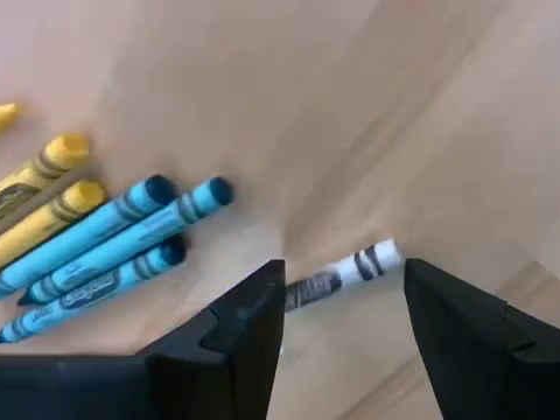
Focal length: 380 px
How far from the camera would you say the surface at <407, 135> is? Roughly 9.3 cm.
How far from the camera would you say the grey-and-white crayon at <365, 263> is? Roughly 10.5 cm.
How far from the camera would you say the surface at <305, 163> is? Roughly 10.1 cm.
How far from the camera would you say the surface at <503, 142> is? Roughly 8.9 cm.
How far from the camera would you say the surface at <373, 401> is? Roughly 13.1 cm.
How far from the camera would you say the surface at <155, 133> is? Roughly 10.6 cm.
What's the camera depth reading for the surface at <13, 165>? Roughly 11.9 cm.
Camera-to-surface at <470, 138> range? Roughly 9.0 cm.
